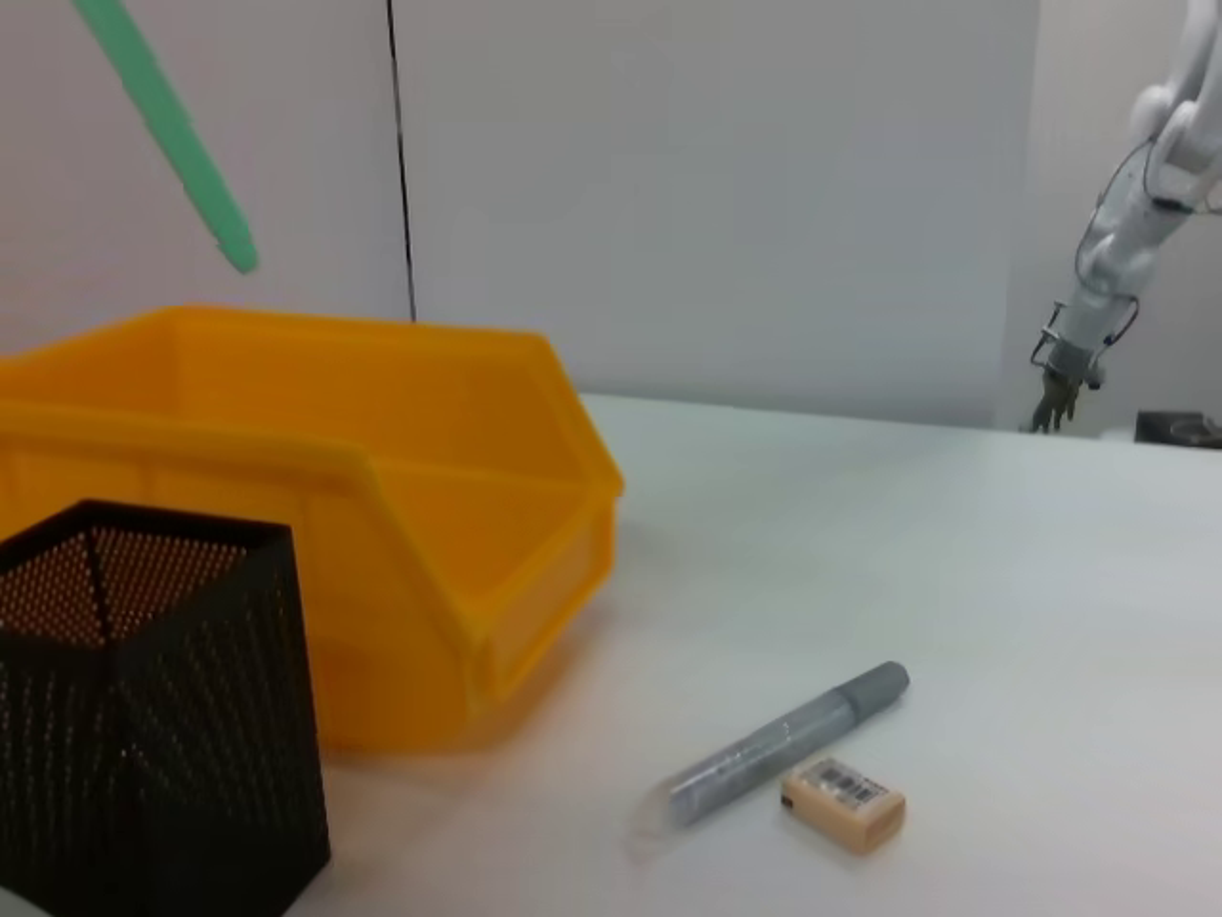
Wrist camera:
Looking at the pen holder and the eraser, the one further back is the eraser.
Measured point to point, the pen holder located at (142,726) and the eraser located at (844,801) are 8.2in apart.
distance from the trash can located at (342,554) to the grey stick located at (785,734) is roughly 6.3in
Looking through the camera, the trash can is about 14.7in away.
The distance between the lens and the grey stick is 15.7in.
